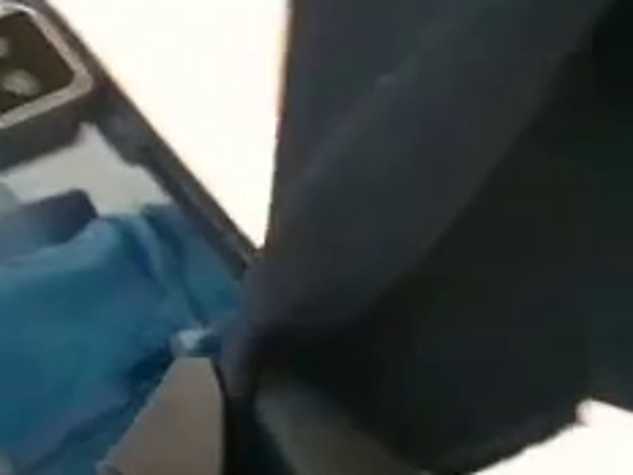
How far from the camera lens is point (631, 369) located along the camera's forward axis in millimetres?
177

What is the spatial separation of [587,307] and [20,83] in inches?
7.34

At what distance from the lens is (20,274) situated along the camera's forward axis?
30.26 inches

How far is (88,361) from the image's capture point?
772mm

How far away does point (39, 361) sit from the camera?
73.3 centimetres

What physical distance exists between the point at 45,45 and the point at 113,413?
0.605 meters

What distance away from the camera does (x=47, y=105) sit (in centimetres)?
27.3

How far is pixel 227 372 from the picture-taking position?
0.100 meters

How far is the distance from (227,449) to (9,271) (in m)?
0.747

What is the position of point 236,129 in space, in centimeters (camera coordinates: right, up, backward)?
(-2.5, 3.2, -26.1)

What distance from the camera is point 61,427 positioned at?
77.0 centimetres

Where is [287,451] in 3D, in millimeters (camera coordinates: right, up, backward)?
(-3, -20, -81)

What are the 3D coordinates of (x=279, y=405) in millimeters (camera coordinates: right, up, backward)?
(-4, -17, -91)

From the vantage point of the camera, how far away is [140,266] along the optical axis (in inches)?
32.46

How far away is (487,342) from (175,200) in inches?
6.39

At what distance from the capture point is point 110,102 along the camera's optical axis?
0.962ft
